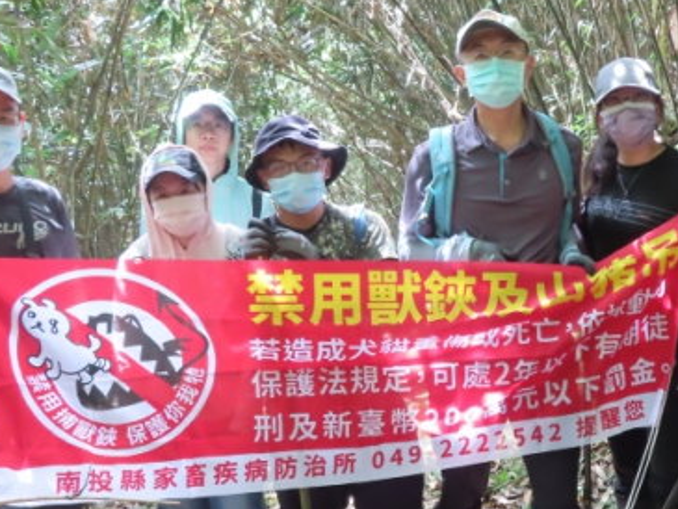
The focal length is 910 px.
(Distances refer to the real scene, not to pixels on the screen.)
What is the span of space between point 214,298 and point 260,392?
0.29 metres

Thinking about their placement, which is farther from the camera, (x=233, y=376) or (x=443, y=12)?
(x=443, y=12)

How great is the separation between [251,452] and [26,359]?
0.62 metres

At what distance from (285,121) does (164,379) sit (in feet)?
2.73

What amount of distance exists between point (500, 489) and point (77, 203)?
2.94 m

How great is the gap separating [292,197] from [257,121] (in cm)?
735

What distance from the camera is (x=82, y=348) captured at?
2.53 metres

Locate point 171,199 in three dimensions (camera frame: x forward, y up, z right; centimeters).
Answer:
(284, 16, -49)

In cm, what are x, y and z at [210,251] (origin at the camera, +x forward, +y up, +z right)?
(292, 0, -39)

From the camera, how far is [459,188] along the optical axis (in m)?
2.73

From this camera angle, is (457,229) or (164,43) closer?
(457,229)

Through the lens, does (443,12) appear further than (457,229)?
Yes

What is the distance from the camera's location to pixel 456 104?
5.66 metres

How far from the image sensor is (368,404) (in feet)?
8.55

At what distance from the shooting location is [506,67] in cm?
263

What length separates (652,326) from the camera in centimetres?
261

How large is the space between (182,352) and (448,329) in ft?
2.42

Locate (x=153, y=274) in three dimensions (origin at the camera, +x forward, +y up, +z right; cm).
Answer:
(258, -6, -49)

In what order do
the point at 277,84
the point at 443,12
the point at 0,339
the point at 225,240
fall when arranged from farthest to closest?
the point at 277,84 > the point at 443,12 > the point at 225,240 > the point at 0,339

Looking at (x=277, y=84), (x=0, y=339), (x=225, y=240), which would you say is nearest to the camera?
(x=0, y=339)

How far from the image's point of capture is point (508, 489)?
163 inches

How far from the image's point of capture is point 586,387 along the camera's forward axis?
2.64m

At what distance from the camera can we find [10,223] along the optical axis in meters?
2.89
